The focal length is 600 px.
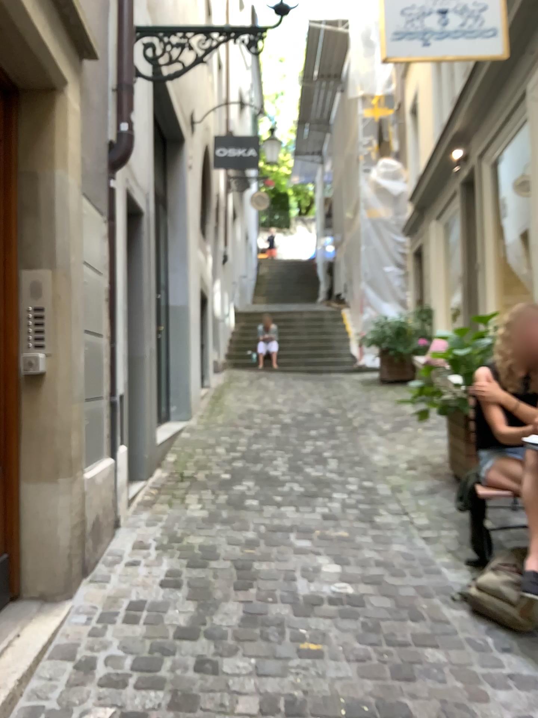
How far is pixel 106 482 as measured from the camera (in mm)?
3104

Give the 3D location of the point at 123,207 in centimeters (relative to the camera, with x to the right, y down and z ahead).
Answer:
(-86, -87, 352)

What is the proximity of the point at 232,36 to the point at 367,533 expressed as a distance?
10.1 feet

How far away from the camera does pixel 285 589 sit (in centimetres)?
263

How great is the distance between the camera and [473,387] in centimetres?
288

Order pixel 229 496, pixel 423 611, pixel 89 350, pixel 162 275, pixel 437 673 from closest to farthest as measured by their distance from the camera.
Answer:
pixel 437 673 → pixel 423 611 → pixel 89 350 → pixel 229 496 → pixel 162 275

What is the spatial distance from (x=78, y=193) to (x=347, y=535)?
7.25ft

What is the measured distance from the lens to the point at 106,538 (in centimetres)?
303

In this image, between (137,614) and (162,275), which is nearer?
(137,614)

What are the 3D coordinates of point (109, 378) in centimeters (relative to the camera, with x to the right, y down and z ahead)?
(-87, 12, 327)

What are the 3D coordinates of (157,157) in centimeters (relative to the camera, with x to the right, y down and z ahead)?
(-90, -159, 480)

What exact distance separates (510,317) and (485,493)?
2.65 ft

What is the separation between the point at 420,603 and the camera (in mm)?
2566

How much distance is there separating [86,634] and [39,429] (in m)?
0.82

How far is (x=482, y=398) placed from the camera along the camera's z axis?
2.80m

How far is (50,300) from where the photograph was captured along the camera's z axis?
2.50 metres

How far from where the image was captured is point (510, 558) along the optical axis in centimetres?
260

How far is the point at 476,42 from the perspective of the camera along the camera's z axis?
3.96m

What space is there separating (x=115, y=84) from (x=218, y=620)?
2.77 meters

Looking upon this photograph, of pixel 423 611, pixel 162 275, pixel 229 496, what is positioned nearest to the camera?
pixel 423 611

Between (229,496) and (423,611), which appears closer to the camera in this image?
(423,611)

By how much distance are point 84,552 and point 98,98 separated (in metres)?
2.24
